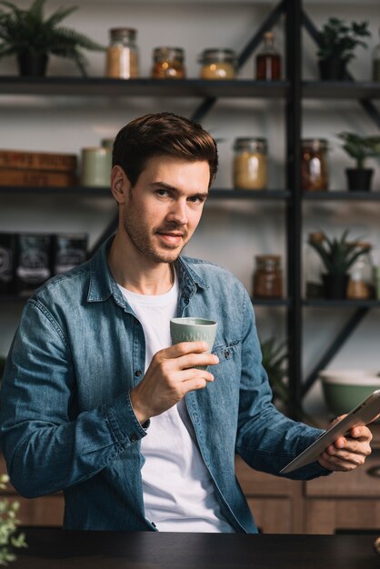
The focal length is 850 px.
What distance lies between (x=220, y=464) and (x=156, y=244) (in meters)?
0.45

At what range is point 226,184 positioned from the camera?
3354mm

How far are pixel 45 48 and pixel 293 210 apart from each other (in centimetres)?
109

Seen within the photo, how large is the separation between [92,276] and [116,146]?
0.27m

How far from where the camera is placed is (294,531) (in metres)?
2.76

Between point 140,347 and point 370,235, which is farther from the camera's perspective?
point 370,235

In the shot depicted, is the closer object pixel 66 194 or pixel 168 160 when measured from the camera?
pixel 168 160

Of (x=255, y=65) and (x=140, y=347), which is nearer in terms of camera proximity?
(x=140, y=347)

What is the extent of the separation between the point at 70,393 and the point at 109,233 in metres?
1.73

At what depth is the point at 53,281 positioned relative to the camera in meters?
1.68

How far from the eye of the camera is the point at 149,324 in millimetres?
1698

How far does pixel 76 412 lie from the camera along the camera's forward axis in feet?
5.47

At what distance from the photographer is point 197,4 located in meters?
3.32

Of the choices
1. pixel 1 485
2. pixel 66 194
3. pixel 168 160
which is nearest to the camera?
pixel 1 485

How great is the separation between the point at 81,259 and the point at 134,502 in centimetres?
168

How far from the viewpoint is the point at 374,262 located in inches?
133

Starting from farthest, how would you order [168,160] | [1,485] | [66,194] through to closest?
[66,194]
[168,160]
[1,485]

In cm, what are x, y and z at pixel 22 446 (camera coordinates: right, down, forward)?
(-29, 28, 148)

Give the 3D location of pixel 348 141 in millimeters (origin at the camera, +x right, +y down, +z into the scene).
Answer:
(584, -527, 3115)

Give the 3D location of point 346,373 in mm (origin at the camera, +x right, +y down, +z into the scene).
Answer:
(575, 325, 3102)

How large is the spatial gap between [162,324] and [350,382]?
140cm

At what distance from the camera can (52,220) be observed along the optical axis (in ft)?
11.0

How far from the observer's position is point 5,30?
10.2 feet
